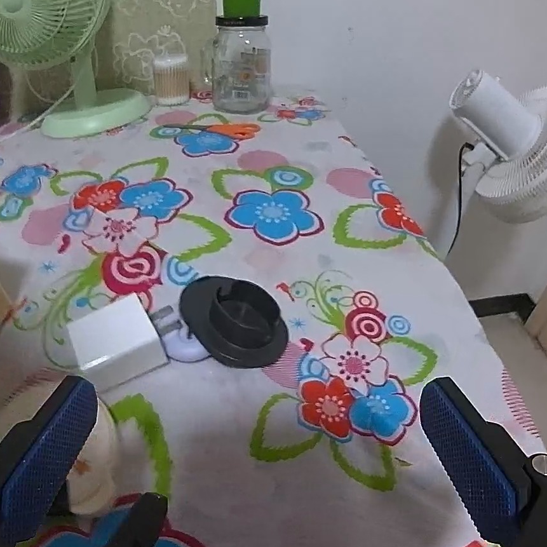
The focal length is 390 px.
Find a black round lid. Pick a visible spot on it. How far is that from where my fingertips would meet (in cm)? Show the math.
Where the fingertips would meet: pixel (260, 376), depth ≈ 12.9 cm
Black round lid: pixel (237, 322), depth ≈ 20.2 cm
Forward = object depth - fingertip depth = 20.2 - 12.9 = 7.3 cm
Right of the fingertips ≈ -1.2 cm
Down from the fingertips ≈ -0.8 cm
Total distance = sqrt(forward^2 + right^2 + down^2) = sqrt(7.3^2 + (-1.2)^2 + (-0.8)^2) = 7.4 cm
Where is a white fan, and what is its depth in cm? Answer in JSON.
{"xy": [533, 153], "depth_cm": 50.7}
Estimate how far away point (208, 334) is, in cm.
21.1
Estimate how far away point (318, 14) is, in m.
0.557
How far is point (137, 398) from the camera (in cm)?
19.4
